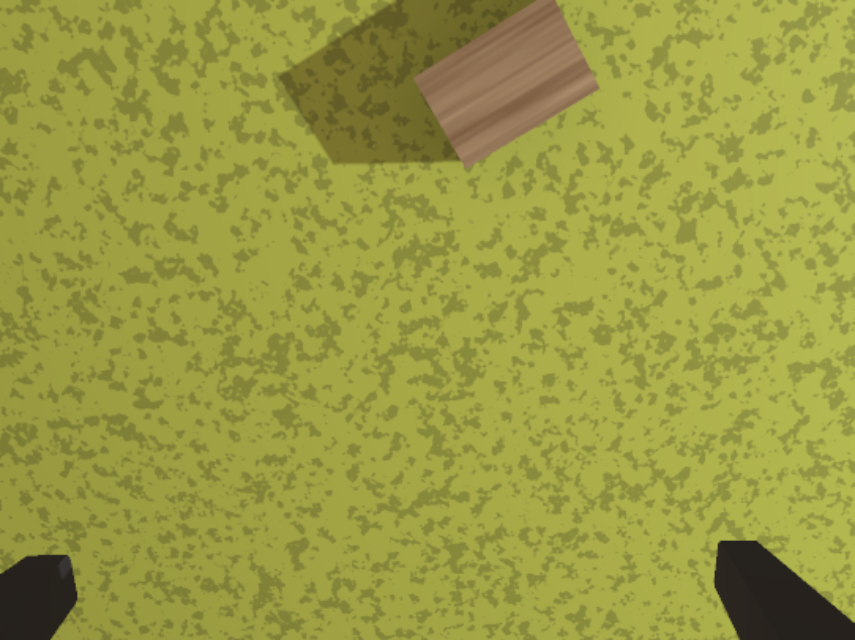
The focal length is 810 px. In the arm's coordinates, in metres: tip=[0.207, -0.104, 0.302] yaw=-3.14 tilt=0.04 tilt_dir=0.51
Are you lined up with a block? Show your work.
Block: at (507, 81)
Spot straight below the gripper: (460, 229)
Gap right in the image: about 0.021 m
Gap up in the image: about 0.069 m
Image right, in the arm's axes = (cos(yaw), sin(yaw)) = (cos(-3.14), sin(-3.14)) = (-1.000, -0.002)
Image up, in the arm's axes = (-sin(yaw), cos(yaw)) = (0.002, -1.000)
Move = gap right * image right + gap up * image up = 0.021 * (-1.000, -0.002) + 0.069 * (0.002, -1.000) = (-0.021, -0.069) m
Target = tip + move = (0.207, -0.104) + (-0.021, -0.069) = (0.186, -0.173) m
Distance to move = sqrt((-0.021)^2 + (-0.069)^2) = 0.072 m
Lined up (within 0.02 m)? 0.072 >= 0.02, so no
